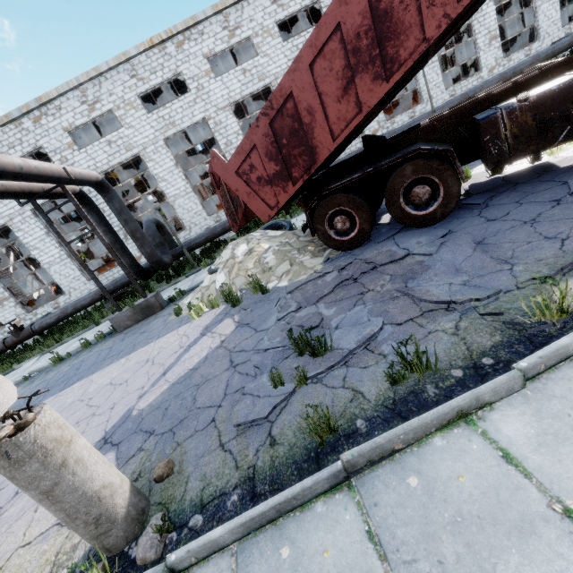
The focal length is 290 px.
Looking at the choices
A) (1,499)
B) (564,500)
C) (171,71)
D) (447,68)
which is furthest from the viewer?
(447,68)

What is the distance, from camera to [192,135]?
33.4 metres

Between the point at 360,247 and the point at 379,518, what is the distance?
16.9 feet

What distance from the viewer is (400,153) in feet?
16.9

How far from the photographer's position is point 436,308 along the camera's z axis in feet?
11.2

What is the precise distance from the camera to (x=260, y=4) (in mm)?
16172

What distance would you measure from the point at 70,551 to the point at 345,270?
513 cm

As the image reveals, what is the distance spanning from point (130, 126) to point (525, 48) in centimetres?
2627

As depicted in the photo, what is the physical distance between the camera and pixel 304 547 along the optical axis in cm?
193

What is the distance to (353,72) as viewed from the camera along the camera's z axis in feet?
14.8

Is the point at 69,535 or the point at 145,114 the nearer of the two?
the point at 69,535

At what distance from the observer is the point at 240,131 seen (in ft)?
58.6

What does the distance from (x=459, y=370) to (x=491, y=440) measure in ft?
2.22

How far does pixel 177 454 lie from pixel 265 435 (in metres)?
1.17

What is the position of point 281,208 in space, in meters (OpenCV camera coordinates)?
(-0.11, -1.81, 6.62)

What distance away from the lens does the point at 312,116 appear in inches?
199

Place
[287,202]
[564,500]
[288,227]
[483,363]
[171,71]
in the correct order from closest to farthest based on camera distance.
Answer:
[564,500] < [483,363] < [287,202] < [288,227] < [171,71]

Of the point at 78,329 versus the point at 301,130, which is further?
the point at 78,329

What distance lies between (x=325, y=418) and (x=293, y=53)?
2102 cm

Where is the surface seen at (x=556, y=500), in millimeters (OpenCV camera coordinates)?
(1484, 1174, 1575)

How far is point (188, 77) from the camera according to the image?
16.6 meters

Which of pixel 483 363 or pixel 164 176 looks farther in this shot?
pixel 164 176

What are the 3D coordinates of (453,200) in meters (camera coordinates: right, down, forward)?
(2.97, -1.53, 5.09)
